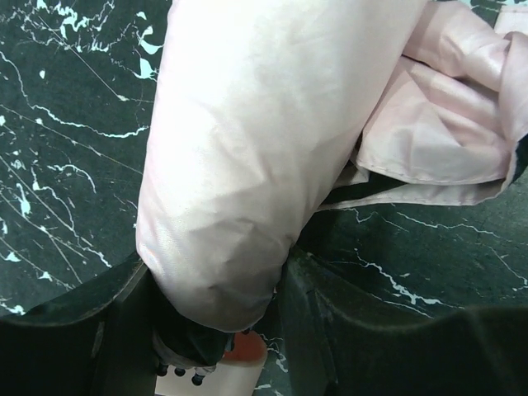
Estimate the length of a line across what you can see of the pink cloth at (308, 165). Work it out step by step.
True size ≈ 9.9 cm
Endpoints: (145, 165), (514, 165)
Apparent size = 514 - 145 = 369 px
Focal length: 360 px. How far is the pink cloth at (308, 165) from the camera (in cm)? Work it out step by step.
Depth = focal length * true size / apparent size = 360 * 9.9 / 369 = 9.7 cm
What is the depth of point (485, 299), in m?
0.12
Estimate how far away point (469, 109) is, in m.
0.10
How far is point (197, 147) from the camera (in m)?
0.10
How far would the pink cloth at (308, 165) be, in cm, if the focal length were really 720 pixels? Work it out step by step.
Depth = focal length * true size / apparent size = 720 * 9.9 / 369 = 19.3 cm
